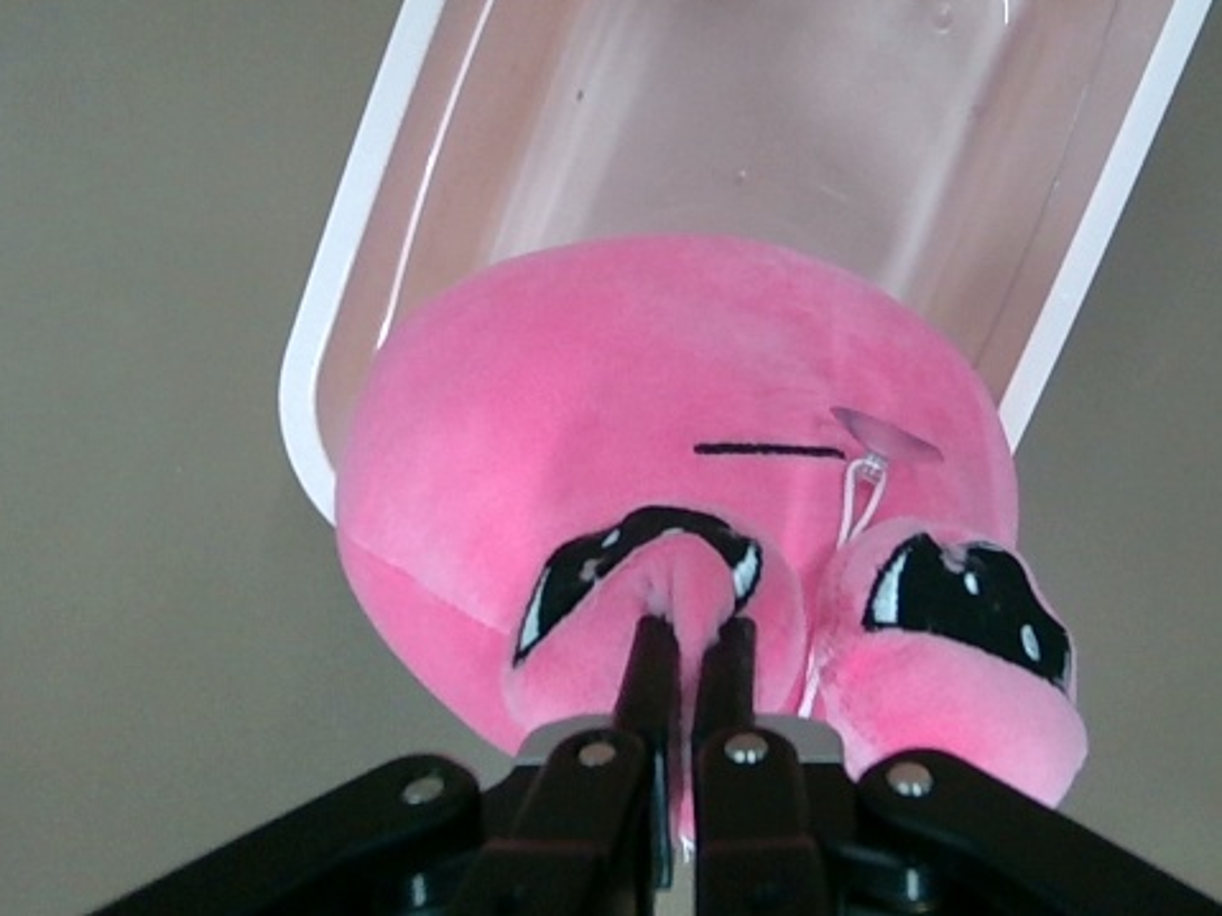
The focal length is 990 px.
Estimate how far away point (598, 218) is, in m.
0.450
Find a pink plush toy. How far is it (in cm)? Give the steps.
Position in the image: (690, 429)
Endpoints: (343, 466), (1013, 532)
Apparent size = √((1013 − 343)² + (532 − 466)²) = 673 px
True size ≈ 14.4 cm
Depth = focal length × true size / apparent size = 990 × 14.4 / 673 = 21.2 cm
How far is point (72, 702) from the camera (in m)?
0.478
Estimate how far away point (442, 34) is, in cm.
31.2
